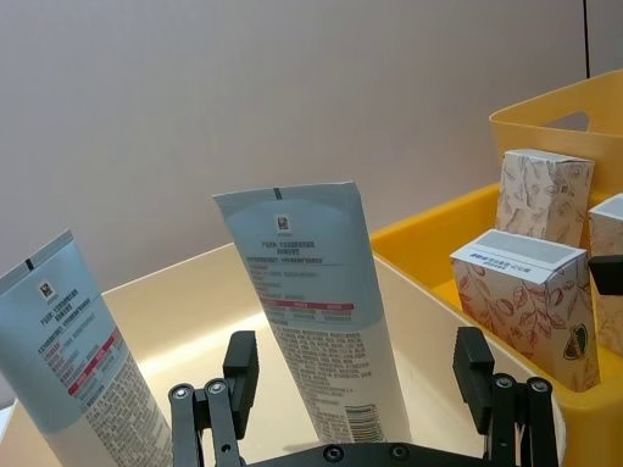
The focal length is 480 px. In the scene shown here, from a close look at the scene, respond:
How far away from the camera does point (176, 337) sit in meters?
0.452

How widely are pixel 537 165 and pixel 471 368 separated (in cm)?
24.9

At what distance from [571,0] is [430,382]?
0.468 meters

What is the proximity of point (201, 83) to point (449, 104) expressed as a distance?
0.848ft

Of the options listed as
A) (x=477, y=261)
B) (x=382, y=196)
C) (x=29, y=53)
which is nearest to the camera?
(x=477, y=261)

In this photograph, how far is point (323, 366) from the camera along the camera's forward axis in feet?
0.738

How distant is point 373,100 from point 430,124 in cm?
7.3

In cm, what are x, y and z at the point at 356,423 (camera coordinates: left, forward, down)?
(-2.2, 23.0, 9.3)

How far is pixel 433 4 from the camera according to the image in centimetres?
48.1

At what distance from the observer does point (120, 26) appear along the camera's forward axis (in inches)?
16.02

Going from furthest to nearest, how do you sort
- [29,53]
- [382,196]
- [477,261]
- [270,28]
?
1. [382,196]
2. [270,28]
3. [29,53]
4. [477,261]

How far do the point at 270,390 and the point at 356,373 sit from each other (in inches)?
6.67

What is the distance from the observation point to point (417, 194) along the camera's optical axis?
534 millimetres

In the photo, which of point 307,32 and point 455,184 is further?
point 455,184

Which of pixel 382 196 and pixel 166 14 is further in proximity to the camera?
pixel 382 196

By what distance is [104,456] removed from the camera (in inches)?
8.44

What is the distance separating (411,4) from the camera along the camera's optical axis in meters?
0.474

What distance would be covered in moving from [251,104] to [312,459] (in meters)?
0.386

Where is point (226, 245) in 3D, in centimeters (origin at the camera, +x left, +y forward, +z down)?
(7.9, 45.4, 1.2)

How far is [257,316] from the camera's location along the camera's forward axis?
0.468 metres

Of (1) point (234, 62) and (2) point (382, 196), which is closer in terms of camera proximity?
(1) point (234, 62)

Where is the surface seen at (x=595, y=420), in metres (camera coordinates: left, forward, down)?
(-0.115, 0.184, 0.076)

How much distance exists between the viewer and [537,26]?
1.710ft
